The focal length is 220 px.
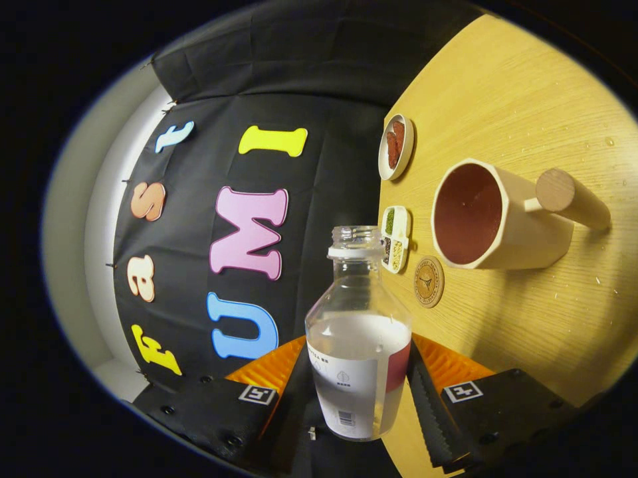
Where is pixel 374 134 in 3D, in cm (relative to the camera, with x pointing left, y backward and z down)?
(-22.0, -83.7, -53.5)

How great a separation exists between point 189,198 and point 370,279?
928 millimetres

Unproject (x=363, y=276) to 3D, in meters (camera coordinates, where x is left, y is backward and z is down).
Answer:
(-0.021, -0.104, 0.021)

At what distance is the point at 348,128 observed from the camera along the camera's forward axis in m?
0.841

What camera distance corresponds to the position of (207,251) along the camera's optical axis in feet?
2.472

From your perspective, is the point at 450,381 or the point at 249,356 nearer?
the point at 450,381

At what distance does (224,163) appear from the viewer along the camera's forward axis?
81.3 cm

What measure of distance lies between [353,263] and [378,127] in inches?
38.59

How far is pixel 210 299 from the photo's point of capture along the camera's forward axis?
28.56 inches

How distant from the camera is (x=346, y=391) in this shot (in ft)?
0.280

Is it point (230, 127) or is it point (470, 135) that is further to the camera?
point (230, 127)

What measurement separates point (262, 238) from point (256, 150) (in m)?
0.427

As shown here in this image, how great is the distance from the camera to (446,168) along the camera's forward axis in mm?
346

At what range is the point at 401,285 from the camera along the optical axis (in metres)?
0.464

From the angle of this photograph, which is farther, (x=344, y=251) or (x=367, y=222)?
(x=367, y=222)

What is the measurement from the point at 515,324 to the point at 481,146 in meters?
0.311

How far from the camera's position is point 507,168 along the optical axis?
196mm
